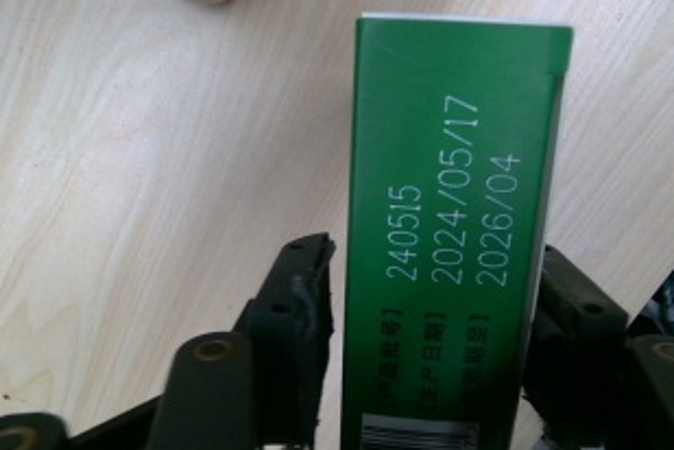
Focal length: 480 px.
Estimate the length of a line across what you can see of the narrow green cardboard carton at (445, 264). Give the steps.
True size: about 3.0 cm
Opposite edges: (349, 260), (539, 269)
Size in pixels = sqrt((539 - 349)^2 + (269 - 260)^2) = 190 px
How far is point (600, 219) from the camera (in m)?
0.21
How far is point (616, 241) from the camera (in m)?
0.21
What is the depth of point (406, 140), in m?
0.07
